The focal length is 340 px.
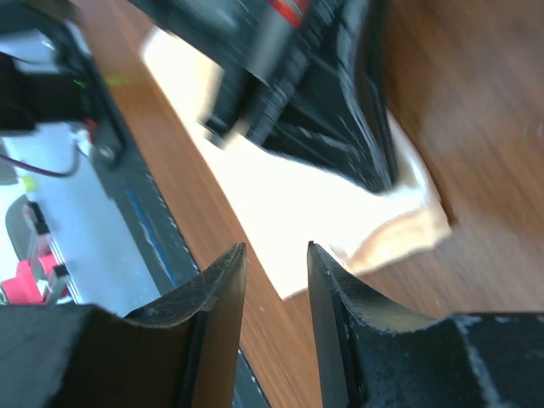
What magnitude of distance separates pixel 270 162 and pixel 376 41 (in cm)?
13.1

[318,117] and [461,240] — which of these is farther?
[461,240]

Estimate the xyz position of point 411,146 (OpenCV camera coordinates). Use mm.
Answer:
(74, -35, 184)

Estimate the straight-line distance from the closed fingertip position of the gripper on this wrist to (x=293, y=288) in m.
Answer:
0.135

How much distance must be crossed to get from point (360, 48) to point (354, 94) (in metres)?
0.018

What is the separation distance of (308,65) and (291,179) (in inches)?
4.61

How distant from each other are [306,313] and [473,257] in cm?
14.3

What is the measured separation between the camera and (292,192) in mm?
250

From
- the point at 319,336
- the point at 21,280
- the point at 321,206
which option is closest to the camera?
the point at 319,336

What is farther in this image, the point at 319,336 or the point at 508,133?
the point at 508,133

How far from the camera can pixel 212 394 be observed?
0.250ft

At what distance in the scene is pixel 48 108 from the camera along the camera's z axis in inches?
15.24

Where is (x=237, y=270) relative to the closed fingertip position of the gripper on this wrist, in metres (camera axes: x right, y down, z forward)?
(-0.012, 0.003, -0.037)

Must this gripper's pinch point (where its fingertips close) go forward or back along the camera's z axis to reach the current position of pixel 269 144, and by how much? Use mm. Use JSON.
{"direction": "forward", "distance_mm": 26}

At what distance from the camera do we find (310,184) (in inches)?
9.32

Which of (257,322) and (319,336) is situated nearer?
(319,336)

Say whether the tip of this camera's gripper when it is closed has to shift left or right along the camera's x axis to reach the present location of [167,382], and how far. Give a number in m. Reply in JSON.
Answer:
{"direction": "left", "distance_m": 0.017}

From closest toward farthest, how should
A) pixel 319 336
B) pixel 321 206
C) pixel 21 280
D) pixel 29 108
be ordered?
pixel 319 336 → pixel 321 206 → pixel 29 108 → pixel 21 280

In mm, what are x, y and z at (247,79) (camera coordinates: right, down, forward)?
(-13, -54, 139)

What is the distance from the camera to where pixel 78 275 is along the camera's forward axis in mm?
704

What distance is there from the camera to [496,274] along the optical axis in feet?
0.573

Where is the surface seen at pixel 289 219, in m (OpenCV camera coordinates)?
(0.008, 0.008, 0.259)

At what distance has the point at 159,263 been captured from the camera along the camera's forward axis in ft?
1.397

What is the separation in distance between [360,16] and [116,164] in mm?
407

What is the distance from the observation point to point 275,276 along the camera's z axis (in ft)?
0.934

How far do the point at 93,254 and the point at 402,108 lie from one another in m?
0.596

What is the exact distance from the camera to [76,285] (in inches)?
28.97
